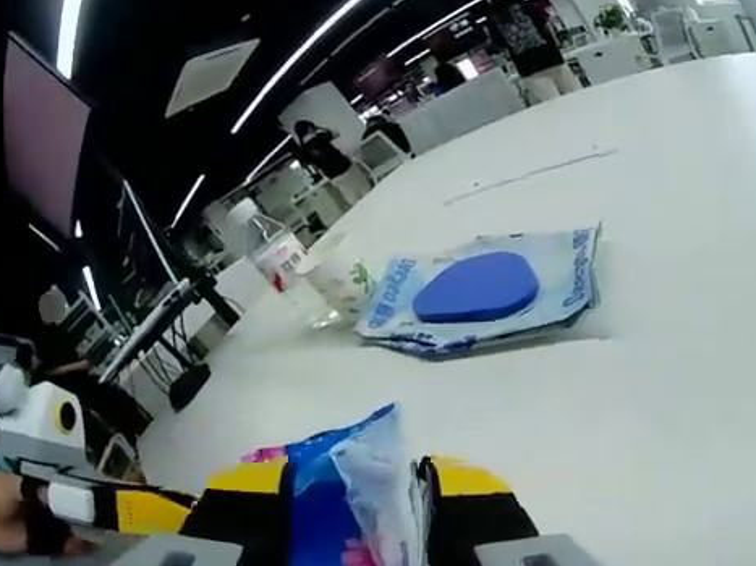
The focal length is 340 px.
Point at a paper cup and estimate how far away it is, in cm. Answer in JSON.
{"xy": [334, 267], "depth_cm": 32.4}
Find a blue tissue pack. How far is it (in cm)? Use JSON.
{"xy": [560, 257], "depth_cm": 21.8}
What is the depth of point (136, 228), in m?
0.59
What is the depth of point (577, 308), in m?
0.17
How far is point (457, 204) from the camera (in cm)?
46.9
